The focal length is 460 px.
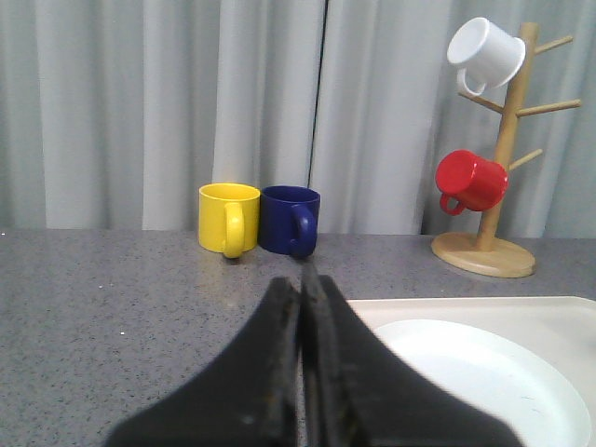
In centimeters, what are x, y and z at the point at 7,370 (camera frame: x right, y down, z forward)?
(-24.2, 13.9, 38.2)

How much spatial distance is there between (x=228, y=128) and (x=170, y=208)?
15.4 cm

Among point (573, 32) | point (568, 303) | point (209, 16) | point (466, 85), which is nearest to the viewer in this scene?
point (568, 303)

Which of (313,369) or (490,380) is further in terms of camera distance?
(490,380)

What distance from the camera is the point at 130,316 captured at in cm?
47.4

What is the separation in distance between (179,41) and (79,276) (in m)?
0.342

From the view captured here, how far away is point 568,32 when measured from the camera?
727 mm

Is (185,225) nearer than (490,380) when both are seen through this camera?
No

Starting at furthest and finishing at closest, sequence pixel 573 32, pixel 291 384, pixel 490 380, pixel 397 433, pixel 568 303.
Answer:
pixel 573 32, pixel 568 303, pixel 490 380, pixel 291 384, pixel 397 433

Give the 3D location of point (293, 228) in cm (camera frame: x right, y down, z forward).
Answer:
(-0.7, 3.6, 63.5)

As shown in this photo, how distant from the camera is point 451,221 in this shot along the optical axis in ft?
2.606

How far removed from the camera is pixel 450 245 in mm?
715

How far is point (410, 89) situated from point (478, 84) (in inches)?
4.18

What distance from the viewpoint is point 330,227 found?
755 mm

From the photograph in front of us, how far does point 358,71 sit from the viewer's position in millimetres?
684

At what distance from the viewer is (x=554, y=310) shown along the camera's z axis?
55.9cm

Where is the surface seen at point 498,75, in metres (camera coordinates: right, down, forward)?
(0.254, -0.161, 0.585)

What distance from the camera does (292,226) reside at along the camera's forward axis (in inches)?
24.98

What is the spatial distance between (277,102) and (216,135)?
105 millimetres

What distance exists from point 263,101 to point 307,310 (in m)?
0.624

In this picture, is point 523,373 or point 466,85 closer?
point 523,373

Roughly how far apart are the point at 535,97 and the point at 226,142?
505mm

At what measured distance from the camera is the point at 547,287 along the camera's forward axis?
62.7cm
